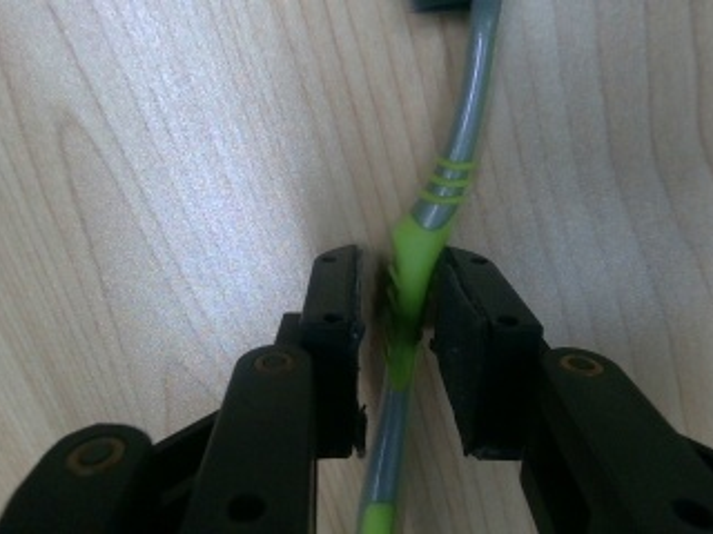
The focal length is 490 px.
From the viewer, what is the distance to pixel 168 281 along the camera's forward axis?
0.360 feet

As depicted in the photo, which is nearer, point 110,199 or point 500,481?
point 110,199

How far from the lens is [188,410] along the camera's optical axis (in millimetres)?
120

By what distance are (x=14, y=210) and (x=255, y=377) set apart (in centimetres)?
7.7

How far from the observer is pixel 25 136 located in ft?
0.33

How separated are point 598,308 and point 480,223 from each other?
3.5 cm

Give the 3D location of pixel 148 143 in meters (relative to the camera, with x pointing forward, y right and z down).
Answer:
(0.101, -0.044, -0.026)

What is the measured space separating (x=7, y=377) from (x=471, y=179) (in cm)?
12.0

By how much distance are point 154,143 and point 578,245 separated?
9.4 cm

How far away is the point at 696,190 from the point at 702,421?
0.06 m

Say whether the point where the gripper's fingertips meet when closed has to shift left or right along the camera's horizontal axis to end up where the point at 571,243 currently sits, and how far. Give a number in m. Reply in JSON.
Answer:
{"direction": "right", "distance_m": 0.040}

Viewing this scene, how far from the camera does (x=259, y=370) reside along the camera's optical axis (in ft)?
0.22

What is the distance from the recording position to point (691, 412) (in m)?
0.12

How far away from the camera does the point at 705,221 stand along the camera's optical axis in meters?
0.11

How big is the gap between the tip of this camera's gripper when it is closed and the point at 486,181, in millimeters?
33

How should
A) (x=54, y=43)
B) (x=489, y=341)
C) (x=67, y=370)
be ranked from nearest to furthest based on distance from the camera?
(x=489, y=341)
(x=54, y=43)
(x=67, y=370)

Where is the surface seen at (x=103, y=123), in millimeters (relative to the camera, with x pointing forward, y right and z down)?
(99, -52, -30)

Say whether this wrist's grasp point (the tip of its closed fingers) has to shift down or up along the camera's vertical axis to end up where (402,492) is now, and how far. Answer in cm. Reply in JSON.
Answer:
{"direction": "down", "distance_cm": 5.4}

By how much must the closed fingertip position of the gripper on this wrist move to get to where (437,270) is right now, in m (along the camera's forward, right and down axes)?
(-0.024, 0.007, -0.006)

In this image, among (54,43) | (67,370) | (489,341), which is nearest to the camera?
(489,341)

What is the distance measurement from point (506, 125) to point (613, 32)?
0.03 meters

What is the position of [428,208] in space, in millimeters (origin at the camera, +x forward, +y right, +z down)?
(83, 12, -10)

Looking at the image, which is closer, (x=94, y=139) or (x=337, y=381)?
(x=337, y=381)

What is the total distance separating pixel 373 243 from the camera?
0.354ft

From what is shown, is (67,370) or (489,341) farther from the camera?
(67,370)

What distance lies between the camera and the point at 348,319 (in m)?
0.07

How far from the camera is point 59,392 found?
0.12 m
